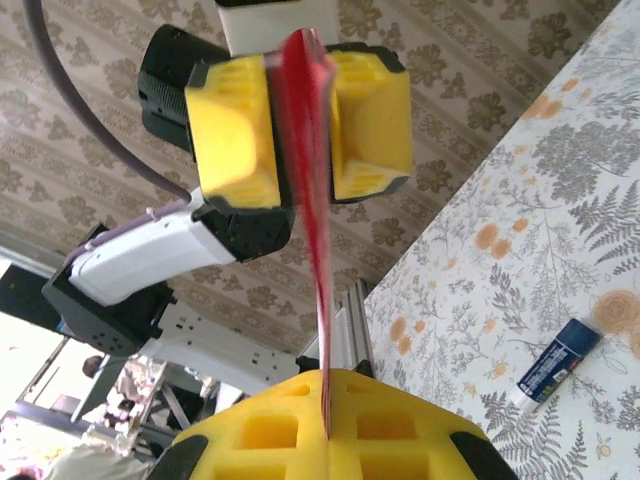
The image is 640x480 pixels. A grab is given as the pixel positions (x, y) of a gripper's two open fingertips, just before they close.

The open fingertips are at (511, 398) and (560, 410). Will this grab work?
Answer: Yes

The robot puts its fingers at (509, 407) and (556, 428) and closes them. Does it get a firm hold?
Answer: No

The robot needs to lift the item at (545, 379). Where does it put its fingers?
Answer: [[546, 335], [571, 411]]

